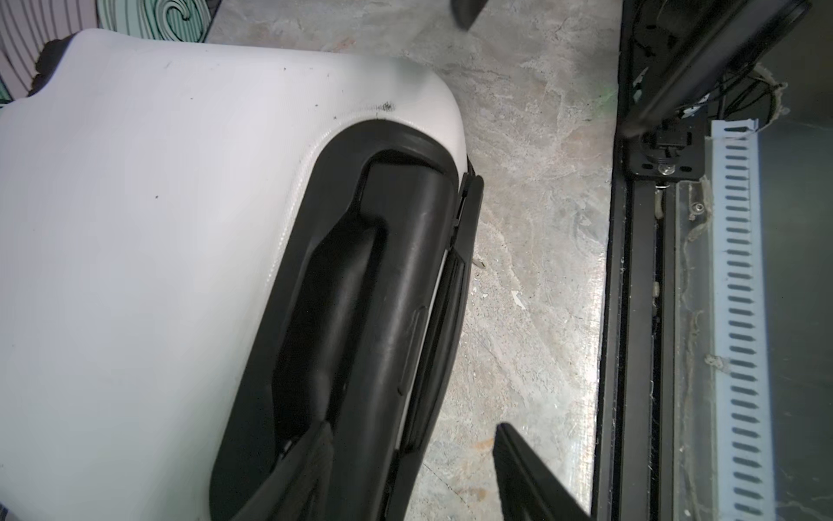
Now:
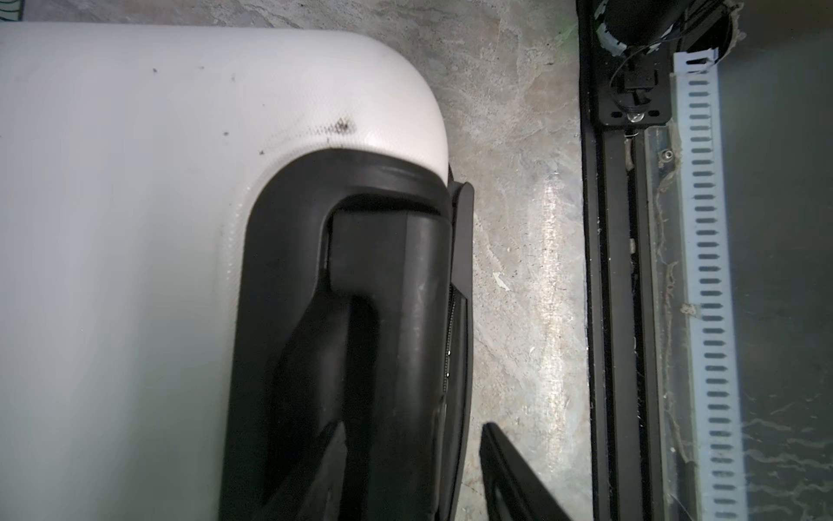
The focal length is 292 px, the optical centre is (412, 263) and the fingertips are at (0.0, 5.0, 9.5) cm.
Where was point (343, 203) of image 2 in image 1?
[379, 155]
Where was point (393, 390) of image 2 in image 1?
[387, 282]
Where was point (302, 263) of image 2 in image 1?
[347, 183]
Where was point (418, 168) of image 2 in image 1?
[434, 141]
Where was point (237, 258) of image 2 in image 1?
[306, 177]
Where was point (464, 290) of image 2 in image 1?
[464, 257]
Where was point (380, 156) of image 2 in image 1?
[409, 128]
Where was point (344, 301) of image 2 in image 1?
[370, 236]
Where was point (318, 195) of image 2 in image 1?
[364, 146]
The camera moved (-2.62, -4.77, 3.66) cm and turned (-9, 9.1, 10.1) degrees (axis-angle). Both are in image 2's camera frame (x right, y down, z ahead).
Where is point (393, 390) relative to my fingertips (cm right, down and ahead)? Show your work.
In image 1: (387, 282)
Lens distortion: small
With the camera's turn undone = (387, 282) rotated by (9, -9.1, -10.1) degrees = (339, 244)
Parallax in y = 244 - 390 = -146 px
Pixels from centre = 244 - 263 = -19 px
Depth = (focal length · move down - pixels from centre · move ahead) / parallax = (292 · (-4.77) - (-19) · 3.66) / (-146) = (-1392.84 - (-69.54)) / (-146) = -1323.3 / (-146) = 9.1 cm
Right of the camera ≈ -0.6 cm
Down from the camera ≈ 3.7 cm
From the fingertips = (right, down, depth) - fingertips = (-0.6, 3.7, 9.1) - (0.0, 5.0, 9.5) = (-0.6, -1.3, -0.4) cm
Between the fingers? maybe
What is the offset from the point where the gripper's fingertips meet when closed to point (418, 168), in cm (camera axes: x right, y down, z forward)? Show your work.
In image 1: (434, 141)
Lens distortion: small, but non-square pixels can throw off triangulation
Estimated depth ≈ 11.3 cm
Right of the camera ≈ 0.2 cm
Down from the camera ≈ -3.4 cm
From the fingertips = (right, down, depth) - fingertips = (0.2, -3.4, 11.3) - (0.0, 5.0, 9.5) = (0.2, -8.4, 1.8) cm
Between the fingers? no
